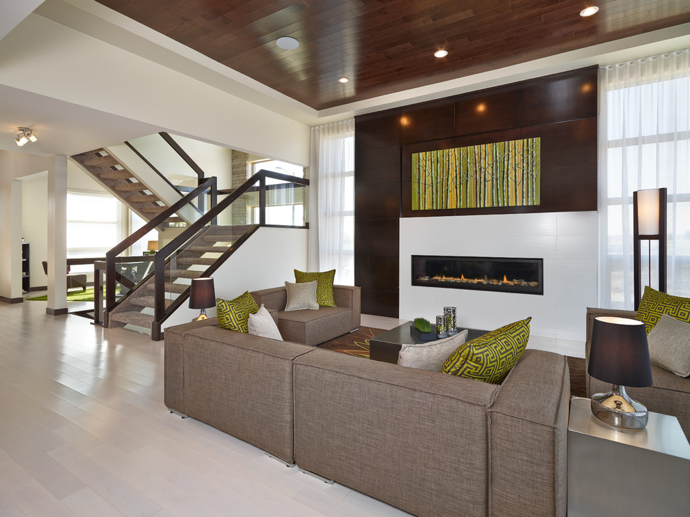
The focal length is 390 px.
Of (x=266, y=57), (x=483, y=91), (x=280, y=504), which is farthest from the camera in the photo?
(x=483, y=91)

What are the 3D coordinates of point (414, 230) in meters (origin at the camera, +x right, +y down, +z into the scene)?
(1.03, -0.41, 5.82)

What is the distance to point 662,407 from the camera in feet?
6.71

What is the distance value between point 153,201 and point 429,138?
4.86 metres

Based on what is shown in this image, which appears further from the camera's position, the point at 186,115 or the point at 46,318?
the point at 46,318

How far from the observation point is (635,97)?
175 inches

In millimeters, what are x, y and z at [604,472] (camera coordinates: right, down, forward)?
(947, 780, 1425)

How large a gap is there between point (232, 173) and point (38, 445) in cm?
884

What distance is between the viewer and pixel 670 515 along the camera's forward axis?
1356 millimetres

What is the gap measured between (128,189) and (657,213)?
754 centimetres

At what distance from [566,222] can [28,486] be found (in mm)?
5306

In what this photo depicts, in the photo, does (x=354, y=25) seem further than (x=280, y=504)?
Yes

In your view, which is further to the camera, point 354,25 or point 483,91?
point 483,91

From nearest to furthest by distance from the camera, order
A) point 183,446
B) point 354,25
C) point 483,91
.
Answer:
point 183,446, point 354,25, point 483,91

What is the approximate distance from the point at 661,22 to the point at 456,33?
197cm

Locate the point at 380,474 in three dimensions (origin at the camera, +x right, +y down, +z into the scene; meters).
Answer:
(0.15, 0.94, 1.69)

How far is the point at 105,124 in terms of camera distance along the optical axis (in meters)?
4.44

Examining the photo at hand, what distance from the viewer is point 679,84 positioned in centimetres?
423

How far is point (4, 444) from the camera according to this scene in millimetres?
2264

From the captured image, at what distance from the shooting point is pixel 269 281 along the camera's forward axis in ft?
20.1

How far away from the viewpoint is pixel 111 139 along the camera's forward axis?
17.2 feet

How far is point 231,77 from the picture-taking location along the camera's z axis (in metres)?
4.77

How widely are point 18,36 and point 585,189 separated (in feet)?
19.2
